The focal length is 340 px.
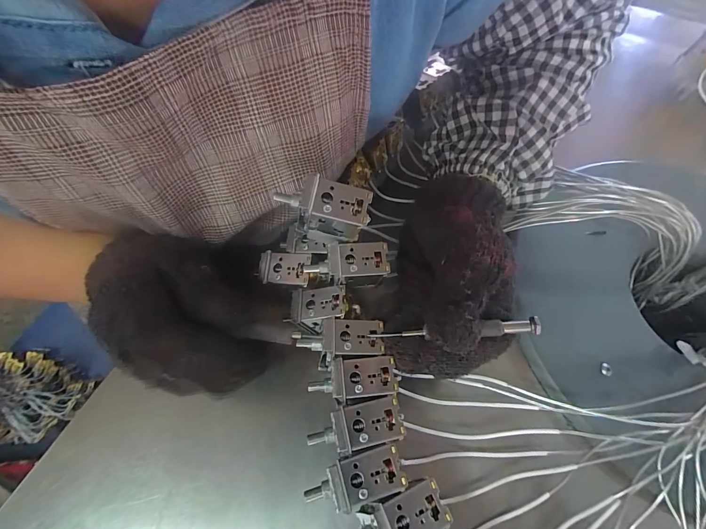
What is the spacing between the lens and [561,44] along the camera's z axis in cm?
23.6

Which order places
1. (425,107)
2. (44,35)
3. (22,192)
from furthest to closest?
1. (425,107)
2. (22,192)
3. (44,35)

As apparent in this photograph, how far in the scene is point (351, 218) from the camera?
185 mm

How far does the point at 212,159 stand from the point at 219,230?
0.162ft

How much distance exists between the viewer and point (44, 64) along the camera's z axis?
0.440 feet

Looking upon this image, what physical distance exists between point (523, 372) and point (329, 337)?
0.17 metres

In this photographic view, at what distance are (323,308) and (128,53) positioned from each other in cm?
16.0

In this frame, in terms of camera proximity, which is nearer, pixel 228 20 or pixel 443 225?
pixel 228 20

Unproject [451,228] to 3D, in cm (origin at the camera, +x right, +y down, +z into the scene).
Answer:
(6.0, -2.2, 20.4)

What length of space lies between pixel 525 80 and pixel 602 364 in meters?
0.22

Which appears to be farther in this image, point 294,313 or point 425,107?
point 425,107

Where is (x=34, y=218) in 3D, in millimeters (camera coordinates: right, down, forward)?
(-198, -29, 208)

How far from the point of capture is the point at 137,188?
0.18m

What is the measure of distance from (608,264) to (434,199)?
0.19 meters

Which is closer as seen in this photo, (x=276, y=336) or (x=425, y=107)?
(x=276, y=336)

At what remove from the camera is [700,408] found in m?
0.20

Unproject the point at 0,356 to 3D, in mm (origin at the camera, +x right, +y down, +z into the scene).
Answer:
(-1080, 282, 1027)

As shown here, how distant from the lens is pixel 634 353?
26.2 cm

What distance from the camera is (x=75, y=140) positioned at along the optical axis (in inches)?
6.09

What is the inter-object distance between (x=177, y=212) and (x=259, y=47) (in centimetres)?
10.7

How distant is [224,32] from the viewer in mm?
154

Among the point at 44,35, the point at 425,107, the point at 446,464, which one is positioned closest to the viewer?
the point at 44,35

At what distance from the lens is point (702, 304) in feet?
1.10
